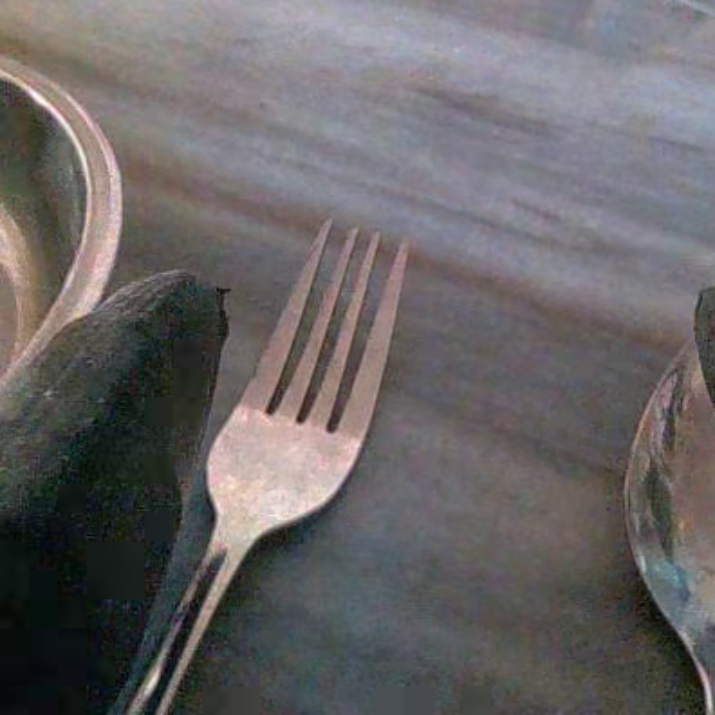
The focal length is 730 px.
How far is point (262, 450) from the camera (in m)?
0.123
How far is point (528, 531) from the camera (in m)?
0.118
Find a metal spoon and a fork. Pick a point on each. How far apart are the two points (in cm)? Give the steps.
Metal spoon: pixel (696, 547), depth ~ 11.4 cm
Fork: pixel (282, 461), depth ~ 12.2 cm
Difference in the image plane ~ 6.7 cm
Depth difference = 12.2 - 11.4 = 0.8 cm
Straight-line distance = sqrt(difference in the image plane**2 + depth difference**2) = sqrt(6.7**2 + 0.8**2) = 6.7 cm
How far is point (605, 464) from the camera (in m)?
0.129
